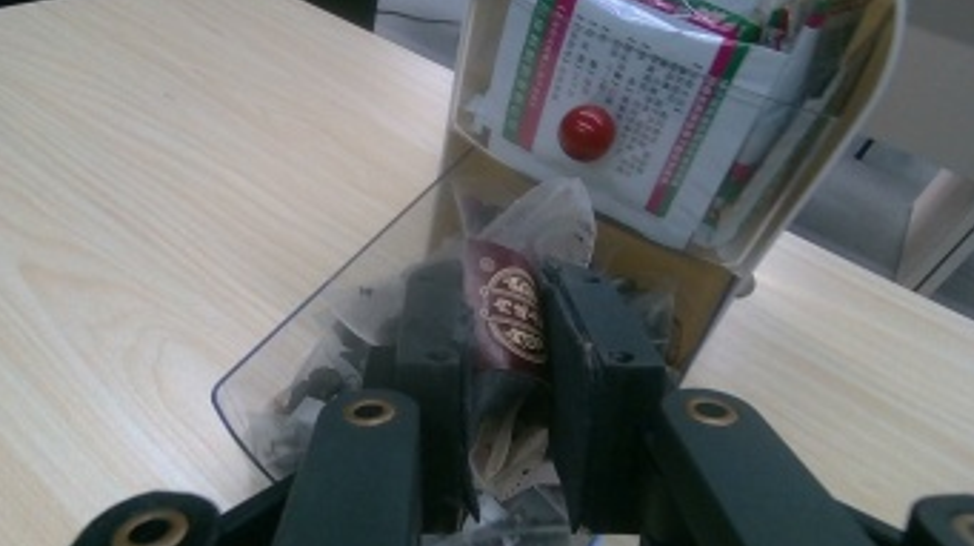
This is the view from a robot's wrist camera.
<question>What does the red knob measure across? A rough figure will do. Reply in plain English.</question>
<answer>I'd say 17 millimeters.</answer>
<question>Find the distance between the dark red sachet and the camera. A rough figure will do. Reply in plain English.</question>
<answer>Approximately 100 millimeters.</answer>
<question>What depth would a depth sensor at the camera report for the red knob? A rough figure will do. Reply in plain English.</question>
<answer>I'd estimate 191 millimeters.</answer>
